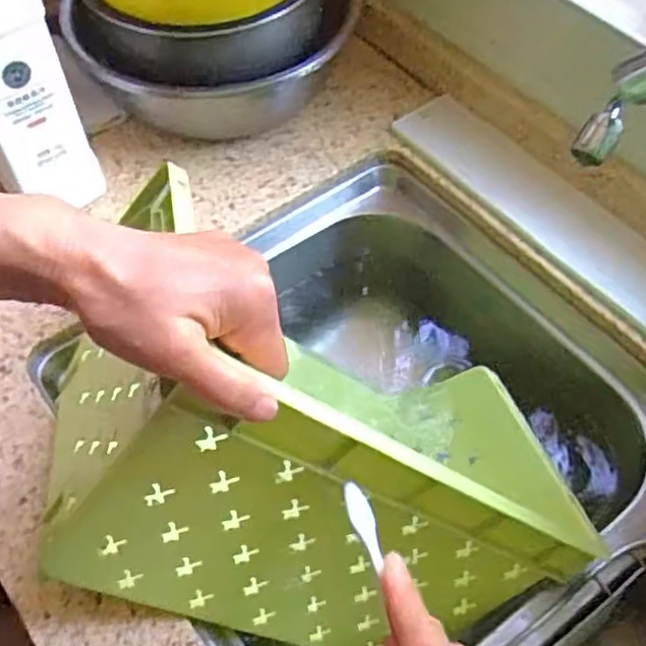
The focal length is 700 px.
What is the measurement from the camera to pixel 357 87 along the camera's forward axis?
77.3cm

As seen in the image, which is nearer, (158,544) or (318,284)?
(158,544)

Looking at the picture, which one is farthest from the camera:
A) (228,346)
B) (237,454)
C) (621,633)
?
(621,633)

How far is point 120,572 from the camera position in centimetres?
40.8

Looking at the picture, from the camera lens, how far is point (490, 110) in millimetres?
712

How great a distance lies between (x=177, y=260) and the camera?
1.032 ft

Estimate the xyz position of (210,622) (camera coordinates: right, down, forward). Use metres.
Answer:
(-0.076, 0.202, 0.457)

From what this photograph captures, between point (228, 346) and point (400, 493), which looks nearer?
point (228, 346)

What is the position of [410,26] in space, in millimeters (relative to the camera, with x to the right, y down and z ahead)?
(90, -304, 748)

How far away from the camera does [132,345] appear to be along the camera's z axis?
296 mm

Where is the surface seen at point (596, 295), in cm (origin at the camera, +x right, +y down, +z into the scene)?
(23.1, -2.2, 59.9)

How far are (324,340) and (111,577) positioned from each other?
0.40 meters

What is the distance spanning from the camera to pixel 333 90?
0.77 m

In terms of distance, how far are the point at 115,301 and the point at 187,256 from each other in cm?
4.0

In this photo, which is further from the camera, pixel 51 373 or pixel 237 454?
pixel 51 373

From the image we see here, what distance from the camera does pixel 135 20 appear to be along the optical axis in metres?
0.62

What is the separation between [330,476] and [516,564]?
7.14 inches

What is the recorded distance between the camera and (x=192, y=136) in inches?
27.83

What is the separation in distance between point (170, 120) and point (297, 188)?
0.14m

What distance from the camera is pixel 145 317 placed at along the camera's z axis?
29.4cm

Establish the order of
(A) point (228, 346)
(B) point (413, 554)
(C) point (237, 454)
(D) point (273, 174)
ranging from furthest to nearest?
(D) point (273, 174) → (B) point (413, 554) → (C) point (237, 454) → (A) point (228, 346)

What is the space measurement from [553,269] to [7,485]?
1.606ft

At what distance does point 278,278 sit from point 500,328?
0.23 meters
